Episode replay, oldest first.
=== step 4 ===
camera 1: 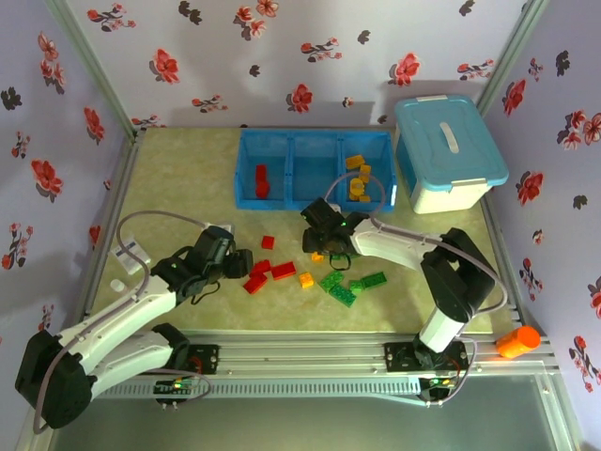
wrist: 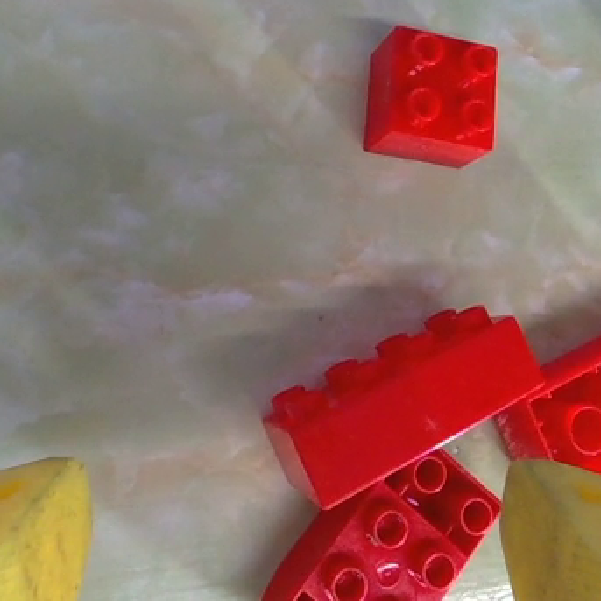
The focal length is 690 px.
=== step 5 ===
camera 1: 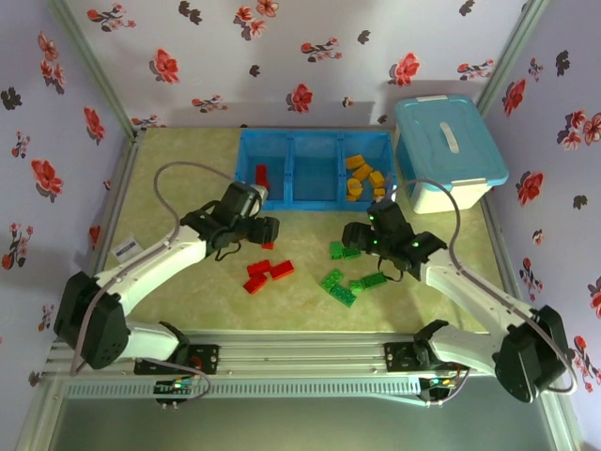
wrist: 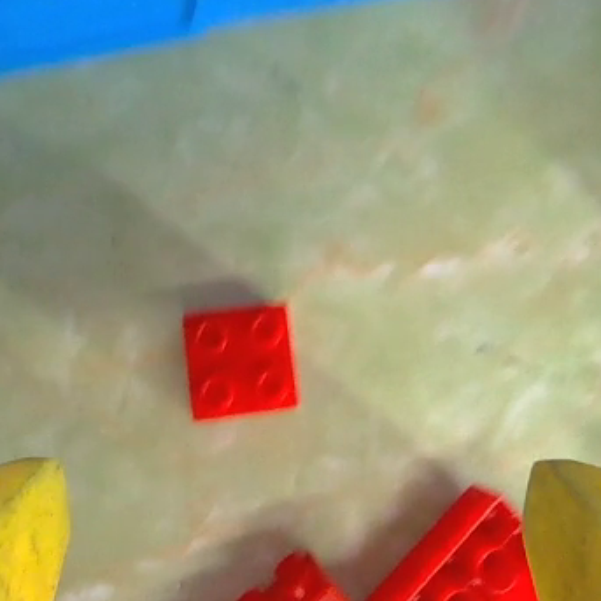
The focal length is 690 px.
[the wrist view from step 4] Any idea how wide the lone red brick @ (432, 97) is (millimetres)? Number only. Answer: 36
